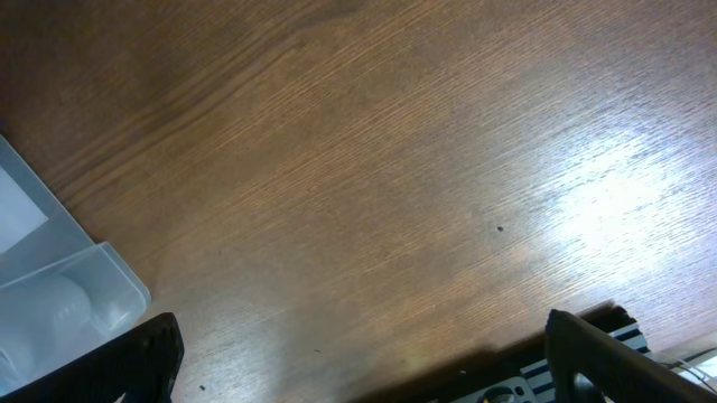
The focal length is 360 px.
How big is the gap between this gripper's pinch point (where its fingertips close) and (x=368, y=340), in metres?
0.265

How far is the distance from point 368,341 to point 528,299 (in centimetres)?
14.9

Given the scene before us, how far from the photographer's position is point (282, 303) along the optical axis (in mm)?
334

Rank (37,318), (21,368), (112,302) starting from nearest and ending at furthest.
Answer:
(21,368) < (37,318) < (112,302)

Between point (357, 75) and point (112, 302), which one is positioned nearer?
point (357, 75)

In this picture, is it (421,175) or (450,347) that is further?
(450,347)

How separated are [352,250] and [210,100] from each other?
166mm

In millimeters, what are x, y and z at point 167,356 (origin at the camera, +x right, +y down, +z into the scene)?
(-47, 39, 90)

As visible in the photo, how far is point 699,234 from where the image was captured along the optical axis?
287mm

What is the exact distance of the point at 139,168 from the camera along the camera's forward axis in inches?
11.92

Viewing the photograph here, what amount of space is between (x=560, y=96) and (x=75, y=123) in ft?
1.247

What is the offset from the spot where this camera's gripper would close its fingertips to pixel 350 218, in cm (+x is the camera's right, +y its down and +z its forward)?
(-0.4, -1.9, 20.9)

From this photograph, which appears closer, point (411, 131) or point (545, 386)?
point (411, 131)

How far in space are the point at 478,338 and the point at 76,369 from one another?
0.326 meters

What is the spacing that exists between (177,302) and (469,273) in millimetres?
271

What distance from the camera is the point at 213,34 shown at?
0.266 m

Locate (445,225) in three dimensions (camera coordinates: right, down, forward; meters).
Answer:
(0.074, 0.021, 0.300)

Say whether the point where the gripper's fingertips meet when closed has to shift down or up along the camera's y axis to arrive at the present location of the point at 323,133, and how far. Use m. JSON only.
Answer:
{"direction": "up", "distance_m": 0.087}

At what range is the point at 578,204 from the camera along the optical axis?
0.286 m

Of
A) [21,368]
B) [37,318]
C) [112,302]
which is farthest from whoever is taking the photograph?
[112,302]

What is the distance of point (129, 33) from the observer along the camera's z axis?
27.0 cm

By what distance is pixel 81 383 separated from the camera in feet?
0.209

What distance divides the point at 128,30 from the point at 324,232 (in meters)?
0.215

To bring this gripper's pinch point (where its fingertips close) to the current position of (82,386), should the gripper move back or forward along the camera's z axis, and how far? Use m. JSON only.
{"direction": "back", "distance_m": 0.031}

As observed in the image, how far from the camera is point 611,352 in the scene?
70 mm

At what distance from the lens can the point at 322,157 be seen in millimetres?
289

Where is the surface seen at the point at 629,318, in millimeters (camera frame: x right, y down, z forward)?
(229, 99, 301)
